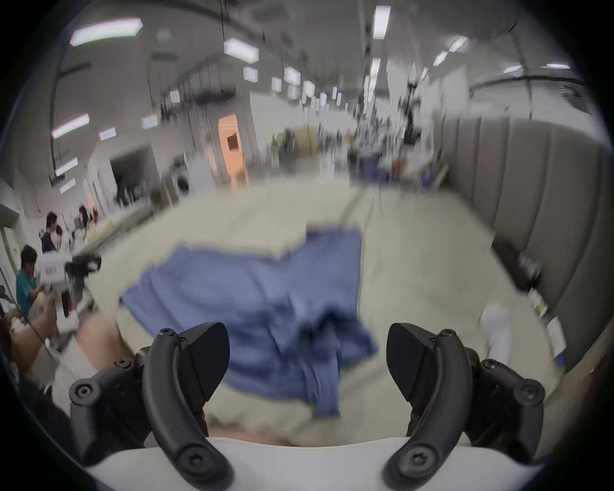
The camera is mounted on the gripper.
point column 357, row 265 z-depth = 14 in
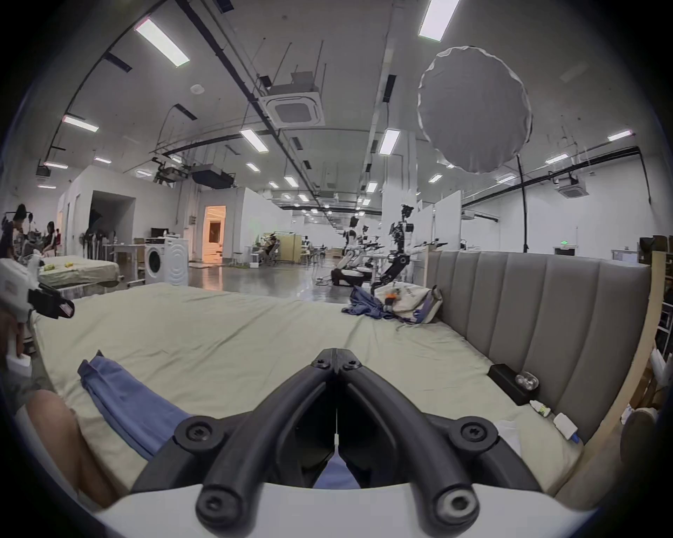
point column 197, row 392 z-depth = 12 in
